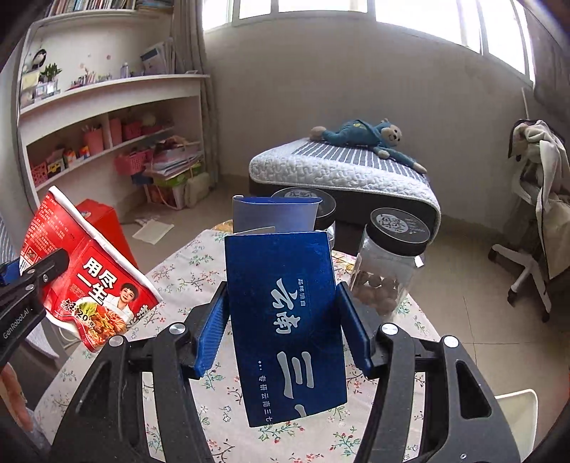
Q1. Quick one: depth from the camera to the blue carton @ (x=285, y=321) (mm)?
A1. 99

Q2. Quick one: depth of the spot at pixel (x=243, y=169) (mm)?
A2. 1302

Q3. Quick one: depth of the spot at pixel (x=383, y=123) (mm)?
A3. 734

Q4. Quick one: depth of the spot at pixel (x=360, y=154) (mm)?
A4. 695

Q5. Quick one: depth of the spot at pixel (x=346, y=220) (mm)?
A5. 585

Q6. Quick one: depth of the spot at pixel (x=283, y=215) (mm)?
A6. 128

